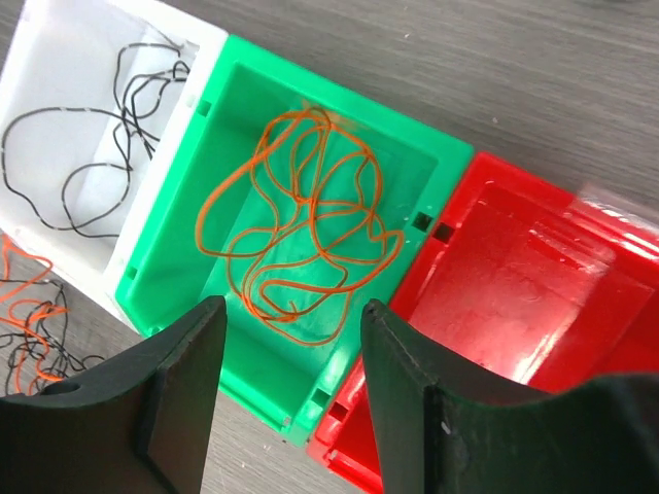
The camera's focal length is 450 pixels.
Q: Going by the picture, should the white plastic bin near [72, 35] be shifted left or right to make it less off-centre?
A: Right.
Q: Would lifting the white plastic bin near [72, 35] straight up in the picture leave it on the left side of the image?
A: Yes.
